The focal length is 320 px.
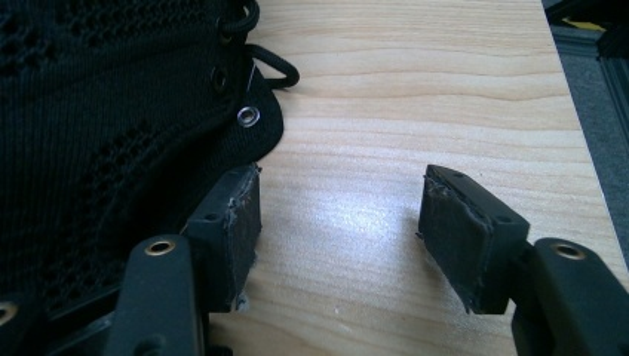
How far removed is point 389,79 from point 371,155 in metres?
0.041

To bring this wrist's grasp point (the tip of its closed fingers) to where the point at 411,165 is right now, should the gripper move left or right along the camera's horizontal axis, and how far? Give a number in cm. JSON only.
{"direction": "right", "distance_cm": 2.9}

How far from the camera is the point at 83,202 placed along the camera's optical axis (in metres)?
0.079

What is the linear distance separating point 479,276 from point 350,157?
0.221 feet

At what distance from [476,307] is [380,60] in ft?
0.380

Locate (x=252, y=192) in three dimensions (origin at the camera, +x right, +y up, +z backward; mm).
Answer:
(-17, -4, -88)

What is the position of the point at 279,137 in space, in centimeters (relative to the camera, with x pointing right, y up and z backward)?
(-1.4, 1.6, -13.1)

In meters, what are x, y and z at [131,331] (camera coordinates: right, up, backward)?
(-0.027, -0.023, -0.047)

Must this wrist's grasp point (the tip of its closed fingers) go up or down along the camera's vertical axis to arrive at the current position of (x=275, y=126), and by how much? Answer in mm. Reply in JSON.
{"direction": "up", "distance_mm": 27}

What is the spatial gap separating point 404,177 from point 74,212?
102 millimetres

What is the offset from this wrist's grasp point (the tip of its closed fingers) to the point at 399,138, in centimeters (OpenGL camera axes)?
(2.6, 2.2, -1.7)

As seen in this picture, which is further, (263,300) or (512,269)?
(263,300)

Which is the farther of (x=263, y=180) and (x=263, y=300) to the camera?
(x=263, y=180)

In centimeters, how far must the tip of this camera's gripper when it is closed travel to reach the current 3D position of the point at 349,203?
0.7

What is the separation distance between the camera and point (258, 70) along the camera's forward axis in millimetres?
138

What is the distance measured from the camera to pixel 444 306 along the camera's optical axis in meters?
0.100

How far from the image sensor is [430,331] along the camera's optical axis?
97 millimetres

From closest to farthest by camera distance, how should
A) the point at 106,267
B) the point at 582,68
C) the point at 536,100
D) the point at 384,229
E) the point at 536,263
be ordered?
the point at 536,263 → the point at 106,267 → the point at 384,229 → the point at 536,100 → the point at 582,68

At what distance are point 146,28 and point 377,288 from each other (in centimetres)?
10.3

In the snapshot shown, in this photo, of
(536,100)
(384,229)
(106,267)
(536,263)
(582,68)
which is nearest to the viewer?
(536,263)

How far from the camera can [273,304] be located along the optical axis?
0.336 ft

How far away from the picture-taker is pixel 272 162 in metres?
0.127

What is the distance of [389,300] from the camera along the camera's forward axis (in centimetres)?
10.1

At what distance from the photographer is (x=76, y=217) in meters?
0.079

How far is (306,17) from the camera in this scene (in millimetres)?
169

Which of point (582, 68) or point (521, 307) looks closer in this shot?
point (521, 307)

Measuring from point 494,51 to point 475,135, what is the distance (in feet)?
0.171
